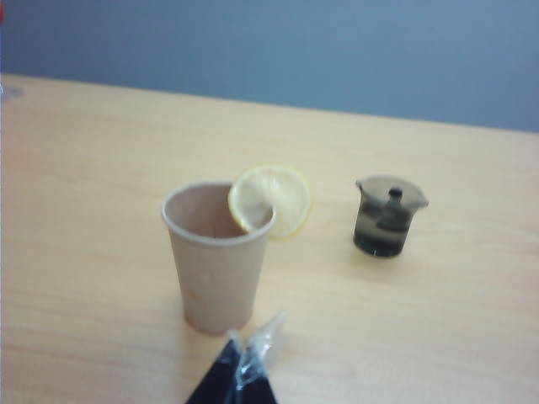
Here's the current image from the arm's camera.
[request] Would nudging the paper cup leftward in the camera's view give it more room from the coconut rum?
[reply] Yes
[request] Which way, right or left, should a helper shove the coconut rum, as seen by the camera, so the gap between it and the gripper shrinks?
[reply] Left
